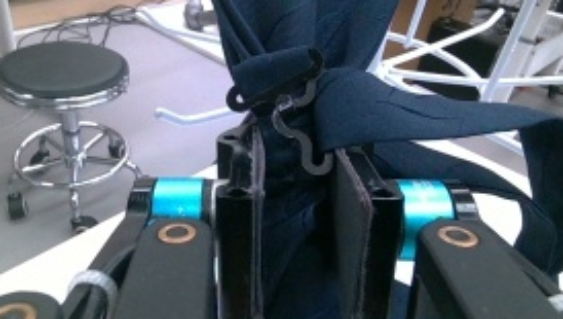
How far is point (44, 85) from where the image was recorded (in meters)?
0.972

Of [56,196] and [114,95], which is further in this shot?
[56,196]

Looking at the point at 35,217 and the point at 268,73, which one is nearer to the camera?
the point at 268,73

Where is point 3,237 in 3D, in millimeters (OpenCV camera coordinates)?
(-744, 209, 1140)

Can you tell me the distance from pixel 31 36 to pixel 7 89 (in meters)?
1.466

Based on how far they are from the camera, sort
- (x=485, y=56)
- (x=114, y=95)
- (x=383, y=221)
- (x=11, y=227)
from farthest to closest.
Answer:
1. (x=485, y=56)
2. (x=11, y=227)
3. (x=114, y=95)
4. (x=383, y=221)

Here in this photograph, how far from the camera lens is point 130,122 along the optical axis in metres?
1.682

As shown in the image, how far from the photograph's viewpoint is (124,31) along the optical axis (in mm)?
2391

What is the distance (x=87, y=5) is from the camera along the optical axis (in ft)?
8.054

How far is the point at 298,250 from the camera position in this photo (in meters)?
0.093

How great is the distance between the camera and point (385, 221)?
0.247ft

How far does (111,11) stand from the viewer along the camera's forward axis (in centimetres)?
258.1

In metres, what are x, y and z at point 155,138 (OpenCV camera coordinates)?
(-0.470, -0.077, 1.623)

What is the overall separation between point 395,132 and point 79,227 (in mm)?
1255

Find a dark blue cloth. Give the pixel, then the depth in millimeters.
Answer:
(296,11), 97 millimeters

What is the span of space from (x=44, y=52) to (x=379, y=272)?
1236 millimetres

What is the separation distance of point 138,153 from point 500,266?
1.570 meters

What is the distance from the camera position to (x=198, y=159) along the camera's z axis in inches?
61.52
